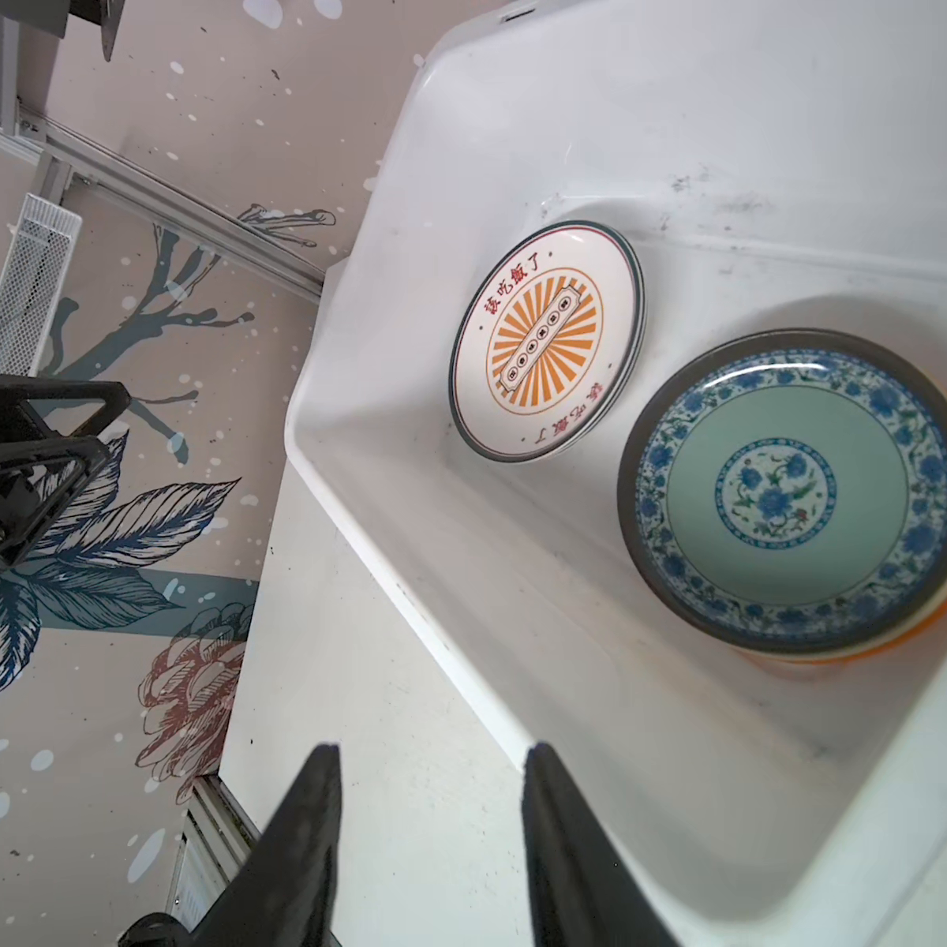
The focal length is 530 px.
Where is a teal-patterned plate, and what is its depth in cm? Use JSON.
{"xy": [804, 475], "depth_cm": 26.4}
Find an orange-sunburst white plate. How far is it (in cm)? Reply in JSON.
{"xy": [552, 330], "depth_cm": 41.0}
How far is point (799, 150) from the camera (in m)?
0.282
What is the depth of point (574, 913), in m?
0.063
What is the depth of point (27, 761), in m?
0.655
